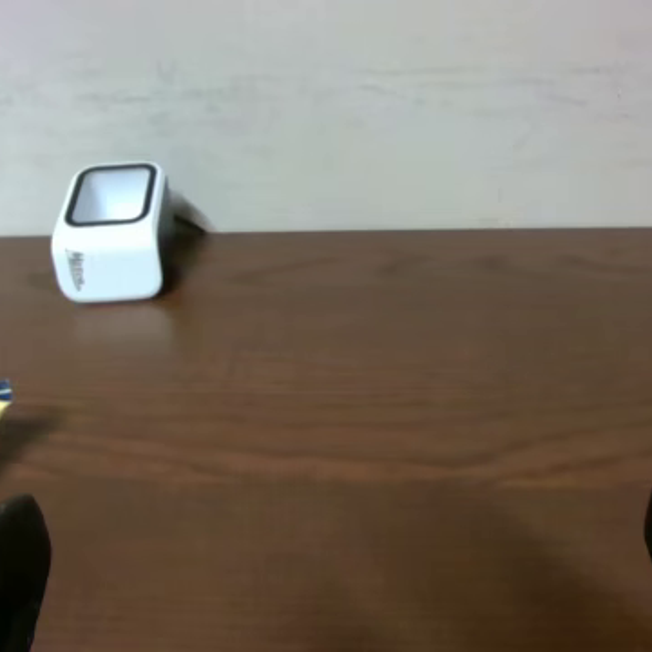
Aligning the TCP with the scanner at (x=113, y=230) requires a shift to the left.
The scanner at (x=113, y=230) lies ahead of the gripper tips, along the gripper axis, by 38cm.
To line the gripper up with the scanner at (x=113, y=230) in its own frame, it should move 18cm to the left and 6cm down.
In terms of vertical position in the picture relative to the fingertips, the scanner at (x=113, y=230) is further up.
